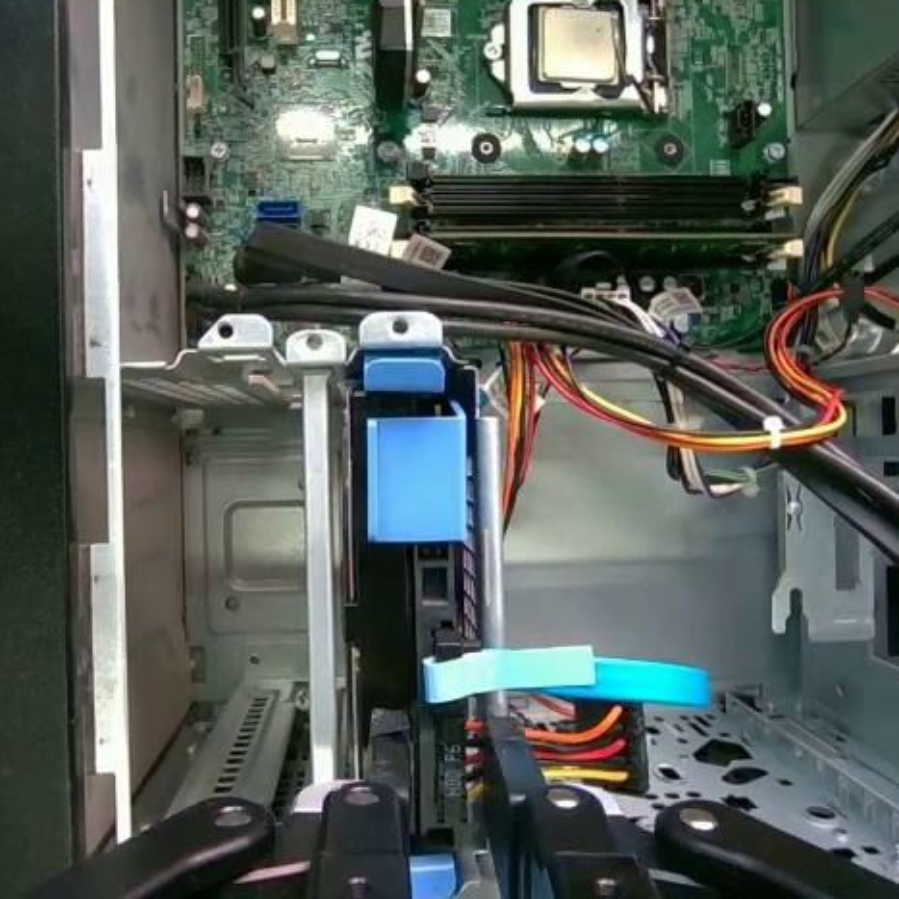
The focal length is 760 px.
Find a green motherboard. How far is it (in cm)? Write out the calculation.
Pixel: (289, 124)
Edge pixels: (183, 129), (786, 129)
Apparent size = 786 - 183 = 603 px
True size ≈ 24.4 cm
Depth = focal length · true size / apparent size = 760 · 24.4 / 603 = 30.8 cm
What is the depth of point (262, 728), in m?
0.256
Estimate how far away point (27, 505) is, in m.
0.139
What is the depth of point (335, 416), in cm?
16.8
